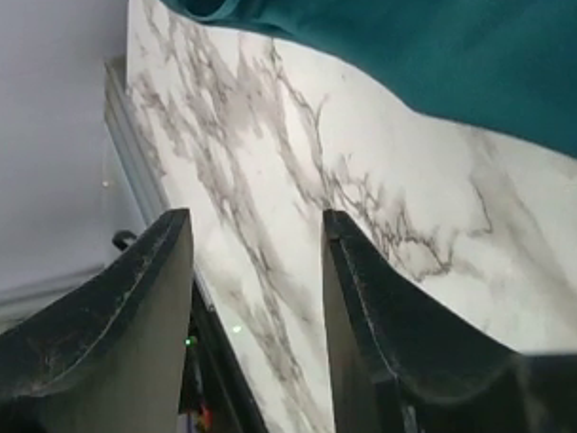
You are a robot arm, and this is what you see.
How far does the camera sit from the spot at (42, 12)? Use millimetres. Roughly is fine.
603

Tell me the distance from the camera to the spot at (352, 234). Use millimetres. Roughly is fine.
128

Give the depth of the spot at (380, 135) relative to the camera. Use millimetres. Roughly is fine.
268

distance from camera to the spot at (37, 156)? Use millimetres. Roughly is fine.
718

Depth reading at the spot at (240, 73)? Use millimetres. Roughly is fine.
381

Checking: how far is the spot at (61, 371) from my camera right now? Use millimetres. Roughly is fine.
76

